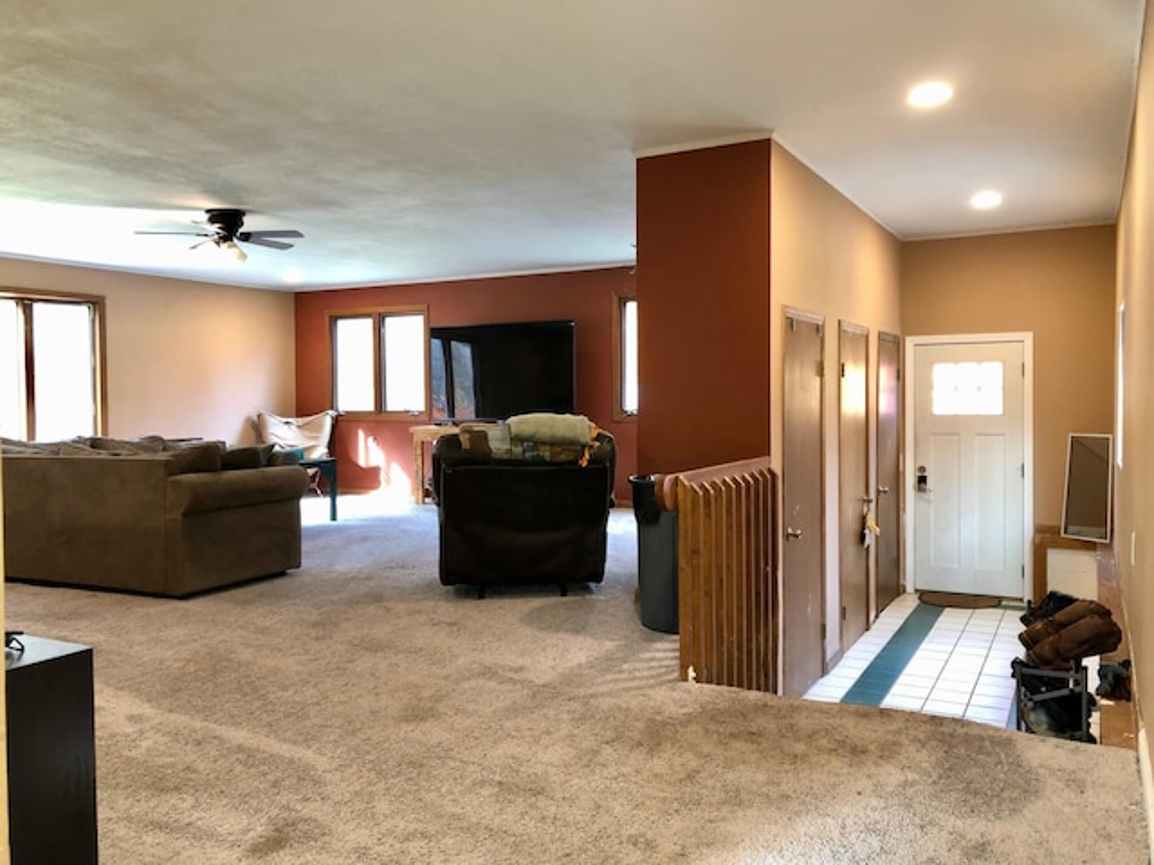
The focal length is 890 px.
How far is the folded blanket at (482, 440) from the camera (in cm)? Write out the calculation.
Opposite edges: (459, 439), (511, 439)
Real size ≈ 29.4 cm
Size in the image = 511 − 459 = 52 px
Distance = focal length × real size ÷ size in the image = 890 × 29.4 ÷ 52 = 503.2 cm
